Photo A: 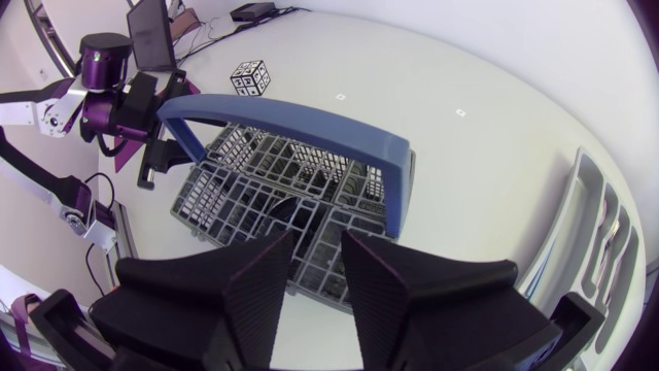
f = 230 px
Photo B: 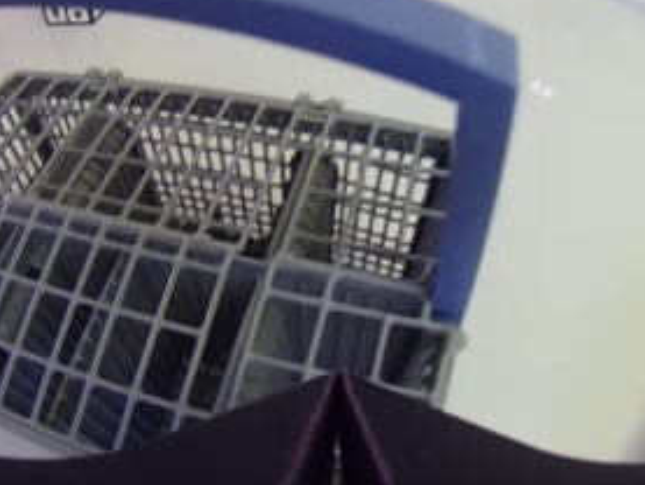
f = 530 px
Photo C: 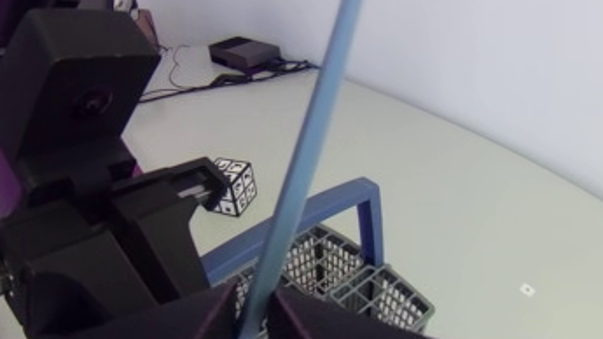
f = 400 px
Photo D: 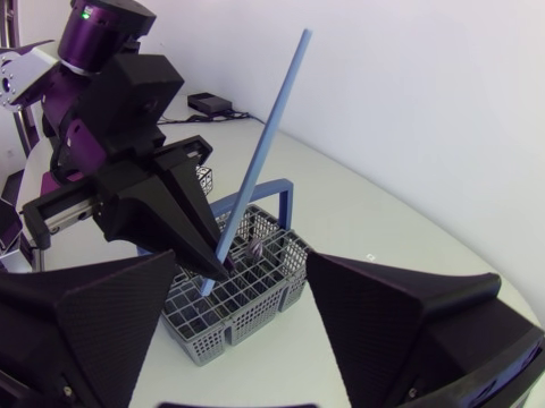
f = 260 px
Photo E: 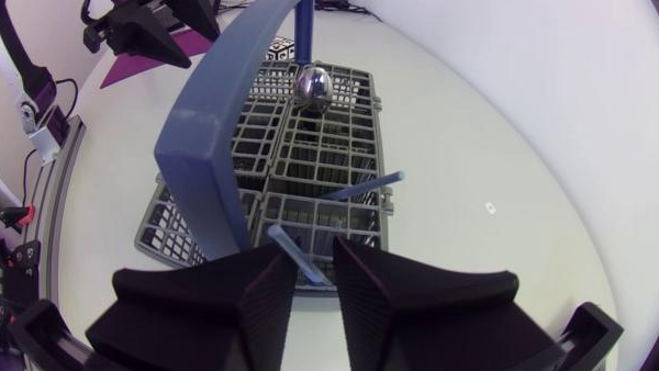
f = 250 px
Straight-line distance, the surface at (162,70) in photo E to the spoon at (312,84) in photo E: 48 centimeters.
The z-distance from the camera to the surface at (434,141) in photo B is 19 centimeters.
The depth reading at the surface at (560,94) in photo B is 40 centimeters.
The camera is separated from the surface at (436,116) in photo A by 37 centimeters.
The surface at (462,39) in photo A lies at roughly 47 centimeters from the camera.
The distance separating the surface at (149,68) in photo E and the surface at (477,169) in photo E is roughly 72 centimeters.
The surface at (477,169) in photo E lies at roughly 35 centimeters from the camera.
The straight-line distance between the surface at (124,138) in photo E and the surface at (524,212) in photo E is 67 centimeters.
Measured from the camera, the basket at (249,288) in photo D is 31 centimeters away.
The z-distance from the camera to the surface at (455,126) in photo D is 50 centimeters.
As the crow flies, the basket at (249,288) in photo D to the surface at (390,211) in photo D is 50 centimeters.
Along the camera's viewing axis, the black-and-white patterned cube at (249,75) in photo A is 45 centimeters out.
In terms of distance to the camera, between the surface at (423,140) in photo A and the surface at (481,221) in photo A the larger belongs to the surface at (423,140) in photo A.
